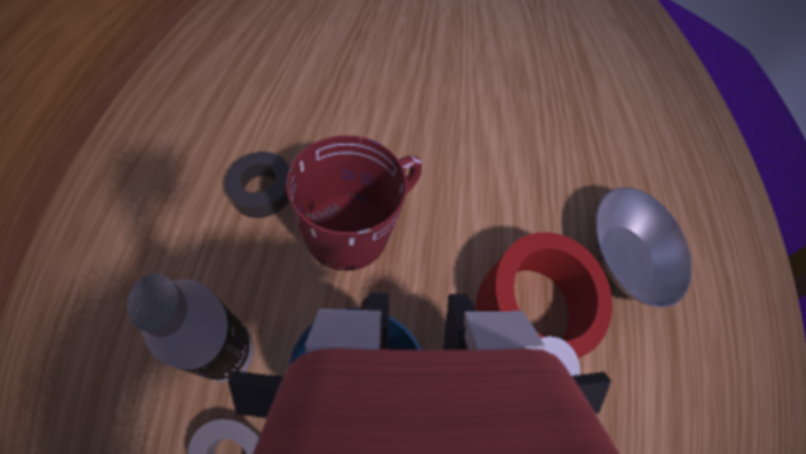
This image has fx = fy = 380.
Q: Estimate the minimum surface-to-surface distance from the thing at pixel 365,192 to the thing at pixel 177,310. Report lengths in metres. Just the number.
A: 0.075
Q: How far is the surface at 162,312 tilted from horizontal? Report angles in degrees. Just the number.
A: 1
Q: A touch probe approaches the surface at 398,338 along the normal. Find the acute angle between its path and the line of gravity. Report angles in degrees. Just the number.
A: 85
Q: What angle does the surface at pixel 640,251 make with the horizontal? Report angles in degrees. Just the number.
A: 1
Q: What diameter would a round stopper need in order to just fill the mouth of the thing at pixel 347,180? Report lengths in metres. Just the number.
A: 0.081
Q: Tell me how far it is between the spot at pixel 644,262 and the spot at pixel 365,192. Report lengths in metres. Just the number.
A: 0.298
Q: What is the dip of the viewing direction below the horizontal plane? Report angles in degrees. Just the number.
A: 60
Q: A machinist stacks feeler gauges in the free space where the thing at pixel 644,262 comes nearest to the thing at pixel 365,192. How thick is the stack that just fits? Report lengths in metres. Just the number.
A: 0.167
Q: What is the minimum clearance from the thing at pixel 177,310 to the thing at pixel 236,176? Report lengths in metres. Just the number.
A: 0.091
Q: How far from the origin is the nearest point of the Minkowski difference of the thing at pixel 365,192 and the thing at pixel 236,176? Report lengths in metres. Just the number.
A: 0.022
